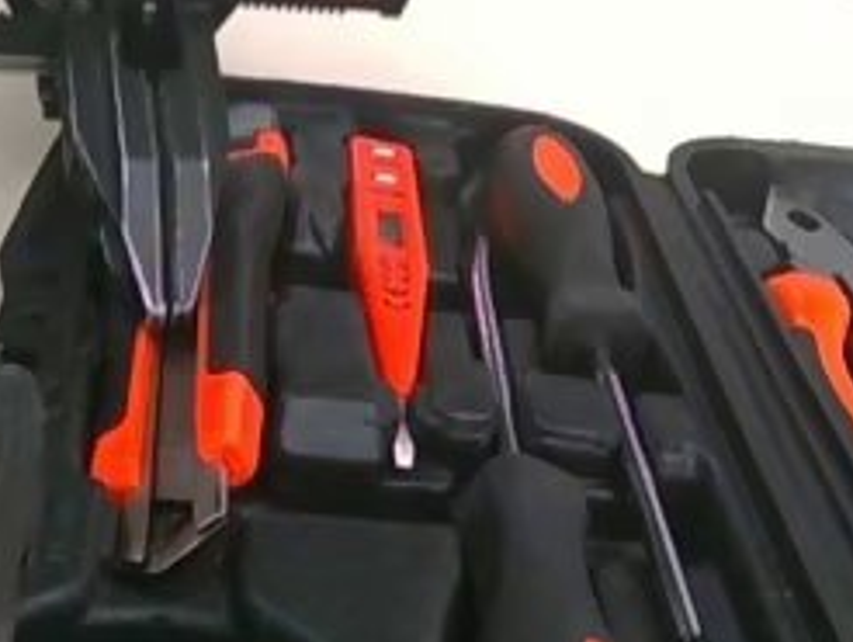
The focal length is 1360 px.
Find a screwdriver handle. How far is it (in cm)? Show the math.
Position in the image: (546, 203)
Opposite edges: (518, 267), (610, 236)
Apparent span = √((610 − 518)² + (267 − 236)²) = 97 px
Physical span ≈ 2.3 cm
Distance = focal length × physical span ÷ apparent span = 1360 × 2.3 ÷ 97 = 32.2 cm
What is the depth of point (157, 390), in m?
0.251
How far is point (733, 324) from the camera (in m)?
0.306
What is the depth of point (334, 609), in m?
0.216
